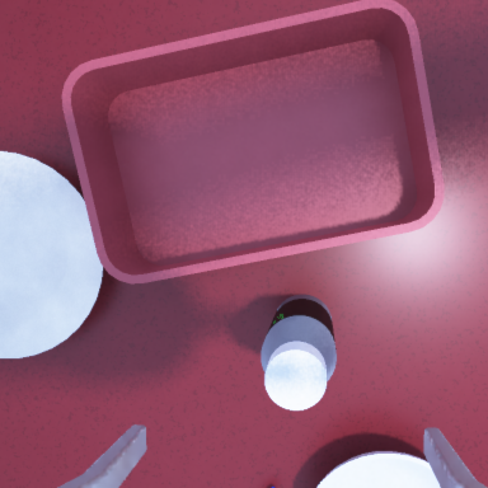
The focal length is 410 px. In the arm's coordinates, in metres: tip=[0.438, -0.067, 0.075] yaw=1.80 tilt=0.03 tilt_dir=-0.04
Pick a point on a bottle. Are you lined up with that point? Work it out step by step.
Bottle: pixel (299, 352)
Going straight down, the gripper lands at: (294, 368)
Gap right in the picture ≈ 0.003 m
Gap up in the picture ≈ 0.008 m
Picture right, in the arm's axes = (cos(yaw), sin(yaw)) = (cos(1.80), sin(1.80)) = (-0.227, 0.974)
Picture up, in the arm's axes = (-sin(yaw), cos(yaw)) = (-0.974, -0.227)
Move = gap right · picture right + gap up · picture up = 0.003 · (-0.227, 0.974) + 0.008 · (-0.974, -0.227) = (-0.008, 0.001) m
Target = tip + move = (0.438, -0.067) + (-0.008, 0.001) = (0.430, -0.066) m
Distance to move = √((-0.008)² + 0.001²) = 0.008 m
Lined up (within 0.02 m)? 0.008 < 0.02, so yes
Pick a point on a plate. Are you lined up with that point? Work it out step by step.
Plate: pixel (31, 257)
Going straight down, the gripper lands at: (294, 368)
Gap right in the picture ≈ -0.195 m
Gap up in the picture ≈ 0.043 m
Picture right, in the arm's axes = (cos(yaw), sin(yaw)) = (cos(1.80), sin(1.80)) = (-0.227, 0.974)
Picture up, in the arm's axes = (-sin(yaw), cos(yaw)) = (-0.974, -0.227)
Move = gap right · picture right + gap up · picture up = -0.195 · (-0.227, 0.974) + 0.043 · (-0.974, -0.227) = (0.002, -0.200) m
Target = tip + move = (0.438, -0.067) + (0.002, -0.200) = (0.440, -0.267) m
Distance to move = √(0.002² + (-0.200)²) = 0.200 m
Lined up (within 0.02 m)? 0.200 ≥ 0.02, so no
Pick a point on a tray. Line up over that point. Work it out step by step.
Tray: pixel (256, 141)
Going straight down, the gripper lands at: (294, 368)
Gap right in the picture ≈ -0.032 m
Gap up in the picture ≈ 0.123 m
Picture right, in the arm's axes = (cos(yaw), sin(yaw)) = (cos(1.80), sin(1.80)) = (-0.227, 0.974)
Picture up, in the arm's axes = (-sin(yaw), cos(yaw)) = (-0.974, -0.227)
Move = gap right · picture right + gap up · picture up = -0.032 · (-0.227, 0.974) + 0.123 · (-0.974, -0.227) = (-0.113, -0.059) m
Target = tip + move = (0.438, -0.067) + (-0.113, -0.059) = (0.325, -0.126) m
Distance to move = √((-0.113)² + (-0.059)²) = 0.127 m
Lined up before moving (within 0.02 m)? 0.127 ≥ 0.02, so no
